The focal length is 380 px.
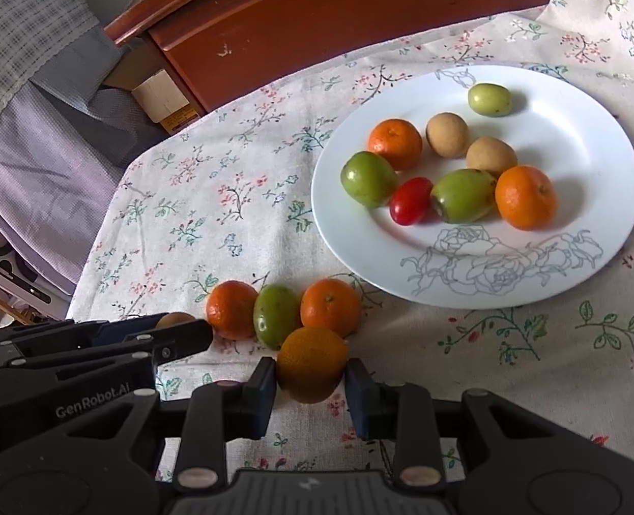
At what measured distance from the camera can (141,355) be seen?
0.431ft

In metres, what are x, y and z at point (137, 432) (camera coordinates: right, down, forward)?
(-0.037, 0.035, 0.065)

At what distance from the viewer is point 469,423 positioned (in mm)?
76

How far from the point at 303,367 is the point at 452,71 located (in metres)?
0.248

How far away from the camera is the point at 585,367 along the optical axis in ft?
0.412

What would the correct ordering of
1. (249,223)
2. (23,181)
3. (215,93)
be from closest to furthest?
(249,223), (215,93), (23,181)

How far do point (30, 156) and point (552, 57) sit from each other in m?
0.679

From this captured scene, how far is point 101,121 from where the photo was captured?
0.484 m

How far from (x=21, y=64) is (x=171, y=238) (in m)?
0.420

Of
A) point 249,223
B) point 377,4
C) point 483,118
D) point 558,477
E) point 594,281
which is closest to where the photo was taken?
point 558,477

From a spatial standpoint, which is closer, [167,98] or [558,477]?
[558,477]

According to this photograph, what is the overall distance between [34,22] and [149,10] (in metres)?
0.309

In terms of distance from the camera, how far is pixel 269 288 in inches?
7.67

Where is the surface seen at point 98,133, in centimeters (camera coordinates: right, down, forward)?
(-33.3, -19.6, 49.1)

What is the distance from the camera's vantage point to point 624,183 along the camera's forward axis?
149 mm

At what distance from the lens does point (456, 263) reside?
0.173m

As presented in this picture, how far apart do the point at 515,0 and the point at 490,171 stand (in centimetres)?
24.6

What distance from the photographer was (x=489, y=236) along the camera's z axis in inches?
7.04

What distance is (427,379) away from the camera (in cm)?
15.6

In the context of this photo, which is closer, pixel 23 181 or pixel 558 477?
pixel 558 477

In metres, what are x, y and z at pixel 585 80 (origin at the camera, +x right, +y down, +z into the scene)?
(0.201, -0.135, 0.207)

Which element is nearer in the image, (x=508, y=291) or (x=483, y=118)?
(x=508, y=291)

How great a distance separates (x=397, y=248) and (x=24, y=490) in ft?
0.597
